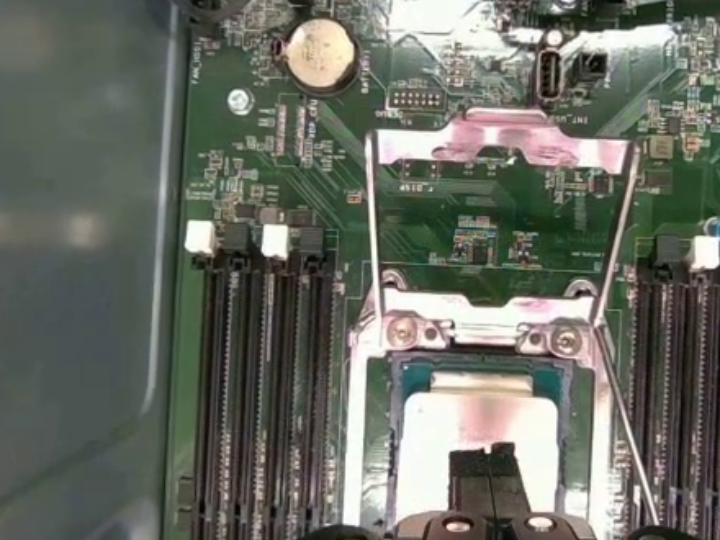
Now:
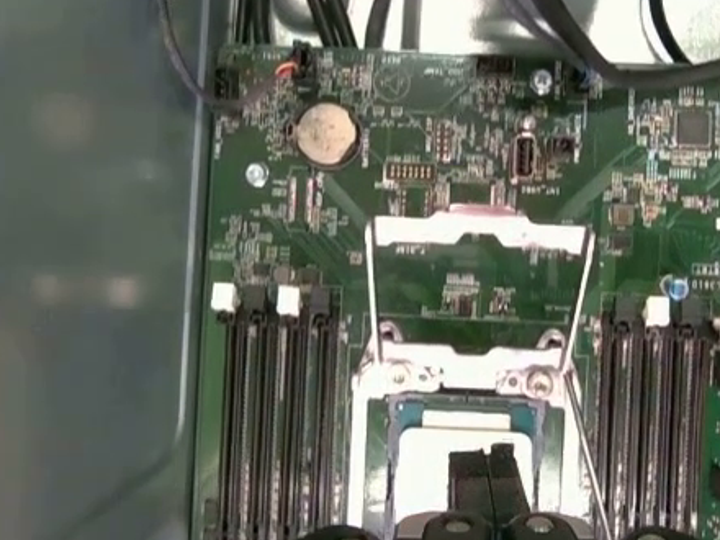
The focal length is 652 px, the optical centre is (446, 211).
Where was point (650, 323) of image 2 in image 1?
[697, 266]
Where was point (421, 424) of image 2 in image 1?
[429, 387]
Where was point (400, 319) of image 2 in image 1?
[404, 267]
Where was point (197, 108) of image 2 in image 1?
[171, 22]
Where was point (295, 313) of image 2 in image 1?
[283, 255]
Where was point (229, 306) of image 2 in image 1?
[207, 248]
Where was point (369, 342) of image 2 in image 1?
[369, 293]
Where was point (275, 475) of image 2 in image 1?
[261, 447]
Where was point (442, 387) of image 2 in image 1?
[454, 343]
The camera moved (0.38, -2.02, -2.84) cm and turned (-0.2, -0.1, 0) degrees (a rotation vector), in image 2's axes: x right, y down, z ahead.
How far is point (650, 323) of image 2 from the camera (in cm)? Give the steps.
In image 1: (697, 266)
Lens distortion: small
With the camera's turn undone = (697, 266) rotated by (0.2, 0.1, 0) degrees = (698, 264)
Disparity in y = 264 - 323 = -59 px
Pixels from centre = 264 - 211 = 53 px
Depth = (focal length * move down - pixels from centre * move ahead) / disparity = (652 * (-2.02) - 53 * (-2.84)) / (-59) = (-1317.04 - (-150.52)) / (-59) = -1166.52 / (-59) = 19.8 cm
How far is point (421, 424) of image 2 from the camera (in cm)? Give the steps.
In image 1: (429, 387)
Lens distortion: small
With the camera's turn undone = (429, 387) rotated by (0.2, 0.1, 0) degrees = (430, 385)
Disparity in y = 385 - 424 = -39 px
Pixels from centre = 385 - 211 = 174 px
Depth = (focal length * move down - pixels from centre * move ahead) / disparity = (652 * (-2.02) - 174 * (-2.84)) / (-39) = (-1317.04 - (-494.16)) / (-39) = -822.88 / (-39) = 21.1 cm
